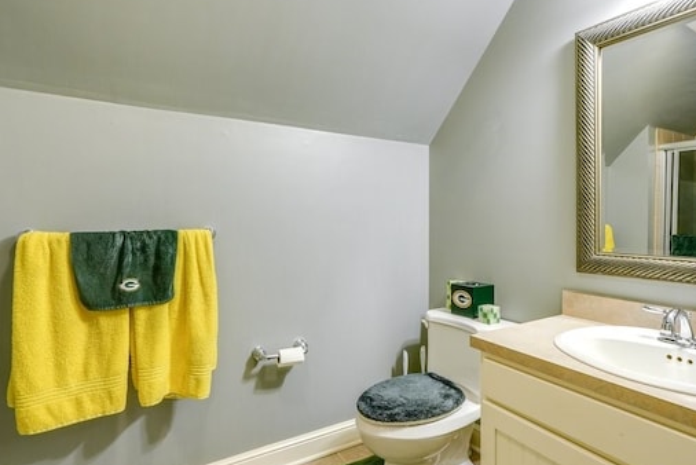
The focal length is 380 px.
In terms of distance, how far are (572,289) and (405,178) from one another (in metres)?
1.03

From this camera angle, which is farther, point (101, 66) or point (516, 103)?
point (516, 103)

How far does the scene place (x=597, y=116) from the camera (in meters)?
1.38

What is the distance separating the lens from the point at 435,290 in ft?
7.22

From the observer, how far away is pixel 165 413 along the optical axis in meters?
1.60

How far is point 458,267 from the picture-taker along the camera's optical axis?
2008 millimetres

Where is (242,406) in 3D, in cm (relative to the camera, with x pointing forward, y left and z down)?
(174, 47, 78)

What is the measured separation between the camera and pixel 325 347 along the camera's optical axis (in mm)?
1932

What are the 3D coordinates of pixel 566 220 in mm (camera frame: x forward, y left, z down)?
(1499, -879, -48)

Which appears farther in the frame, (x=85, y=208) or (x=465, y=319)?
(x=465, y=319)

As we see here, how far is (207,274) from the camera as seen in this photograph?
157 centimetres

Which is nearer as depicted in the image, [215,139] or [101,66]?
[101,66]

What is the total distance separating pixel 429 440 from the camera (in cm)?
142

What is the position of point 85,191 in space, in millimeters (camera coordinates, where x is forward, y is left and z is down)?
(1447, 961, -150)

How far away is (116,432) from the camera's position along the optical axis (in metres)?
1.52

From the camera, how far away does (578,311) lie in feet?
4.66

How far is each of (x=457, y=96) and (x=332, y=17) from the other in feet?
2.67

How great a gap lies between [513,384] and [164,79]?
1605mm

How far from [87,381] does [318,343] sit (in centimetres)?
93

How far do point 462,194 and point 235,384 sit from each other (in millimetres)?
1428

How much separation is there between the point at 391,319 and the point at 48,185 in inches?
64.2
